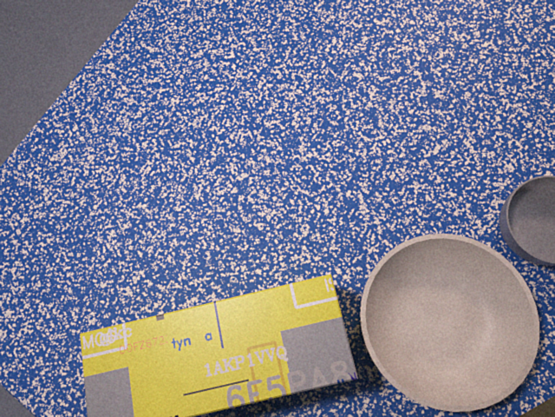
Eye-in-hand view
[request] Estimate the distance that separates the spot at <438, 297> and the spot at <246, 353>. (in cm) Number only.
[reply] 13
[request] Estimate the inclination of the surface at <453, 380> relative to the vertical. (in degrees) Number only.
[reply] 49
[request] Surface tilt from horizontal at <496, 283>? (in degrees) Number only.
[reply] 48
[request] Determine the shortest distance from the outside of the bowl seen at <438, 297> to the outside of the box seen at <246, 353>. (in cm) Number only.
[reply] 1
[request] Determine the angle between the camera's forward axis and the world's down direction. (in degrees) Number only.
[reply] 17
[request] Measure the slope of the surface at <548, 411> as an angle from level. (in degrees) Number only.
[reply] 90
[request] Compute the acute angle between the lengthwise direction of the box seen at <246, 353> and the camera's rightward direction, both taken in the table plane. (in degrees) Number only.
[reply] 13
